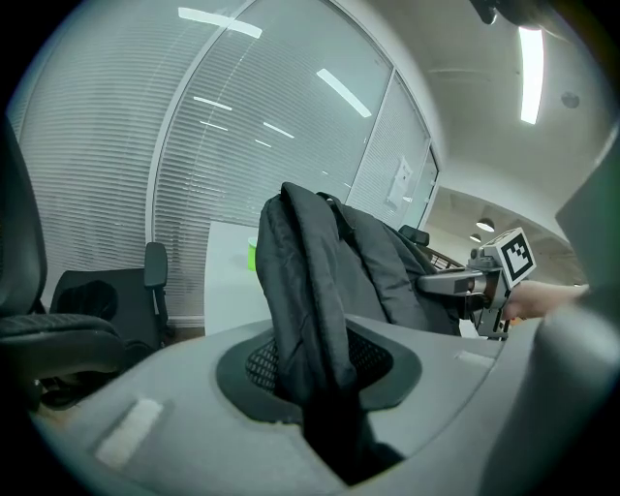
Input: how far past the spot at (392, 339) is the backpack near (320, 319), depth-wise
(in centimeters) No need to be exact.
Output: 2
Input: Distance of the spot at (418, 282) from the lens? (in centimeters) No need to be exact.
Output: 18
Input: Now determine: the spot at (372, 342) or the spot at (333, 140), which is farther from the camera?
Output: spot at (333, 140)
Input: Which one is more distant from the lens: the spot at (340, 359) or the spot at (275, 284)?
Output: spot at (275, 284)
Input: How far is the spot at (274, 291) from me, looking through this camera? (in centimeters) No need to be exact.
Output: 10
